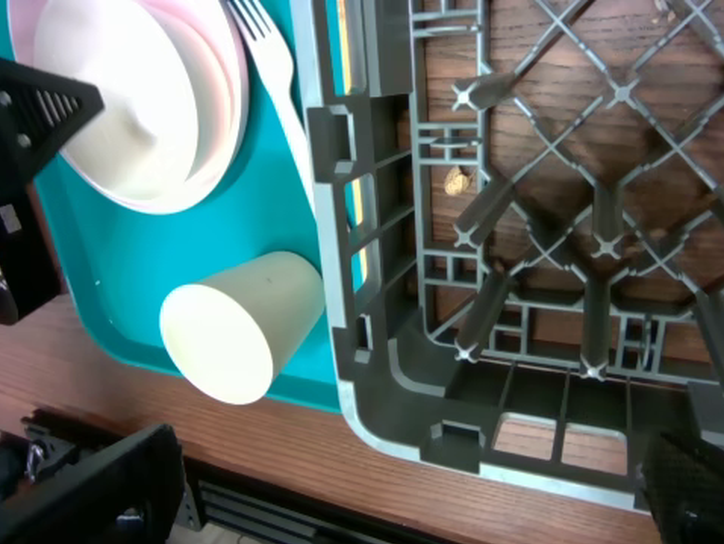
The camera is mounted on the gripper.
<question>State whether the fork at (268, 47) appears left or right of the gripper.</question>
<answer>My answer: left.</answer>
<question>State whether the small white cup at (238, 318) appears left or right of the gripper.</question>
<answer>My answer: left.</answer>
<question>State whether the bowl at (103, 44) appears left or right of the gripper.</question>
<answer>My answer: left.</answer>
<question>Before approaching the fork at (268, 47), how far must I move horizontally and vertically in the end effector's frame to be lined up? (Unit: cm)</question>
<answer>Aligning the claw with the fork at (268, 47) in the gripper's own frame takes 8.4 centimetres left and 7.1 centimetres up.</answer>
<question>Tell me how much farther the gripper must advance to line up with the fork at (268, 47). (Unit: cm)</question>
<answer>That'd be 23.6 centimetres.</answer>
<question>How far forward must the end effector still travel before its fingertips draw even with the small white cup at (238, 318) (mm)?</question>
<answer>Roughly 157 millimetres.</answer>
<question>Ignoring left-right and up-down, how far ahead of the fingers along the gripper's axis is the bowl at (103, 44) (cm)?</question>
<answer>25.6 centimetres in the pointing direction.</answer>
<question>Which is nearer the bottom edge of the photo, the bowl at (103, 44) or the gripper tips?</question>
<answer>The gripper tips are nearer the bottom of the photo than the bowl at (103, 44).</answer>
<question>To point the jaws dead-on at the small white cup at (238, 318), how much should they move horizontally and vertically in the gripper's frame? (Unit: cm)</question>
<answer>It's 9.5 centimetres left and 6.2 centimetres down in the gripper's frame.</answer>
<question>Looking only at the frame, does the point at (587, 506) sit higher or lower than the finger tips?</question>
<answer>In the frame, the point at (587, 506) appears lower than the finger tips.</answer>
